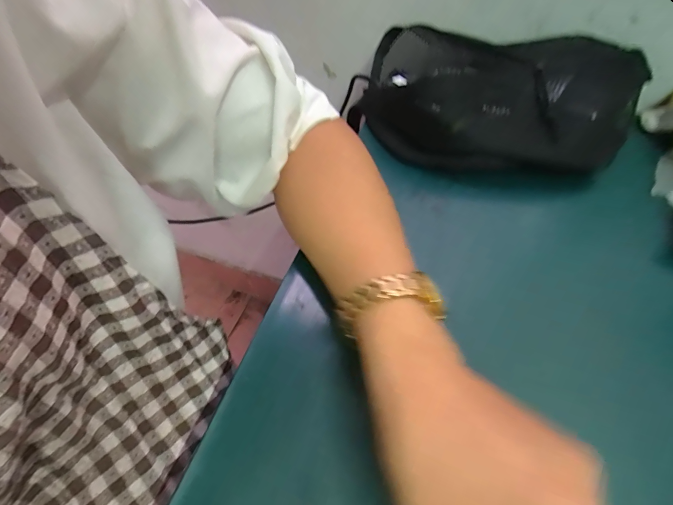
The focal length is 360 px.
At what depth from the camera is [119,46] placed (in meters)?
0.170

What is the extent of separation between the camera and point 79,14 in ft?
0.498

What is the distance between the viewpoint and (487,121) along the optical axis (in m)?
0.323

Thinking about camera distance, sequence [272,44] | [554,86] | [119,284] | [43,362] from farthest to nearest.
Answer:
[554,86] → [272,44] → [119,284] → [43,362]

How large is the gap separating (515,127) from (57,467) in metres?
0.413

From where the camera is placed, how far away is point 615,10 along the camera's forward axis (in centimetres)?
33.5

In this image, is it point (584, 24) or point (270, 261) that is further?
point (270, 261)

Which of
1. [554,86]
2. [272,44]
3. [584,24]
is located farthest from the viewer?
[584,24]

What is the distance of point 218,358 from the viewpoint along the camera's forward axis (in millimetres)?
294

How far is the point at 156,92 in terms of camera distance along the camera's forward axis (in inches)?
7.62

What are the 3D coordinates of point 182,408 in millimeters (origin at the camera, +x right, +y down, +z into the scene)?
(-116, 117, 268)

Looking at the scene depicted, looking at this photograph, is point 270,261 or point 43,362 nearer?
point 43,362

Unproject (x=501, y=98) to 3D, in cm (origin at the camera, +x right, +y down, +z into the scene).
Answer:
(14.9, -13.9, 32.3)

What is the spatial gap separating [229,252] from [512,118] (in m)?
0.909

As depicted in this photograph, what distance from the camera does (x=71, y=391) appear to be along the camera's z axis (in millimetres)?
210

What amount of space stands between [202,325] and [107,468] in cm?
10.8

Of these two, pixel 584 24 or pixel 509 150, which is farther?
pixel 584 24

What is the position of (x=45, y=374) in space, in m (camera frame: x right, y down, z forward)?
(-0.145, 0.061, 0.178)

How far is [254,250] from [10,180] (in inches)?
34.64

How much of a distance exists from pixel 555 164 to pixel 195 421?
1.195ft

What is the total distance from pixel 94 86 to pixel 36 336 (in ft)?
0.407

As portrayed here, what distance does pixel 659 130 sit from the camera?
34.3cm

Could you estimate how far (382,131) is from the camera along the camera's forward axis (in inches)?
14.68
